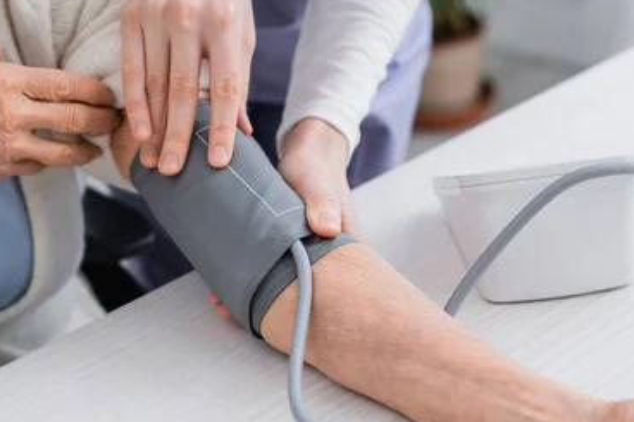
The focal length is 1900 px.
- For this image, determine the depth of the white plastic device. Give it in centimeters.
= 118.4
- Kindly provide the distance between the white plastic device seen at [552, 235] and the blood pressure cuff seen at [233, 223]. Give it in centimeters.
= 19.9
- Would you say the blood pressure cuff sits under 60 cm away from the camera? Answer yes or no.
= no
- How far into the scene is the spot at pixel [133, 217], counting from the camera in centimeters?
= 147.1
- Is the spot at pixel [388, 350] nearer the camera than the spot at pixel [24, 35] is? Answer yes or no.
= yes
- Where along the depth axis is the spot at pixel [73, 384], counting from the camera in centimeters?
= 116.7
